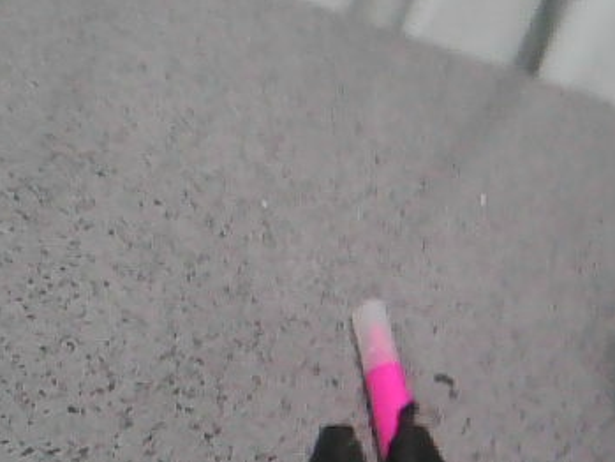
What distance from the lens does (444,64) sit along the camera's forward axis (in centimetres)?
60.7

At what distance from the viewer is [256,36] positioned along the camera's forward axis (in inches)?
21.11

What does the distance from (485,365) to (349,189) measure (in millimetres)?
121

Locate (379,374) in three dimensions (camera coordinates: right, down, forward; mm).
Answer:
(28, 55, 332)

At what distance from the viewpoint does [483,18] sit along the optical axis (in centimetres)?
62.5

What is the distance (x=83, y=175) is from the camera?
15.12 inches

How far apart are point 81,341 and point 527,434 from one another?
178 mm

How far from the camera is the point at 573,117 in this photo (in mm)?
615

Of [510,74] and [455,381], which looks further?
[510,74]

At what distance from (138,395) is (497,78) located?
0.407 meters

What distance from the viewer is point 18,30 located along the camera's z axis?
1.481ft

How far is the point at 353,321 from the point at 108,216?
0.110m

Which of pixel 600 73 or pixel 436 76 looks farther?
pixel 600 73

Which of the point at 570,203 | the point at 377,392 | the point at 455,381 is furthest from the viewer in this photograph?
the point at 570,203

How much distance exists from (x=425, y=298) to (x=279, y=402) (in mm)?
104

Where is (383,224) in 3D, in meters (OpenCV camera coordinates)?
(0.038, -0.003, 0.430)

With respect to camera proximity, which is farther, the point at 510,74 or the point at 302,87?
the point at 510,74

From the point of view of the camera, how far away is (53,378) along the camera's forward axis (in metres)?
0.299

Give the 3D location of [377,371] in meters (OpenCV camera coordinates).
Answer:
(0.027, 0.054, 0.333)

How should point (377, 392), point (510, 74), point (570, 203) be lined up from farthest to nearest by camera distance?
point (510, 74) → point (570, 203) → point (377, 392)

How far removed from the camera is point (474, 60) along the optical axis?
0.632 m

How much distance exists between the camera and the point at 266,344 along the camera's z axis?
1.122 ft

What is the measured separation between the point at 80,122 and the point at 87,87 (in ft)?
0.101
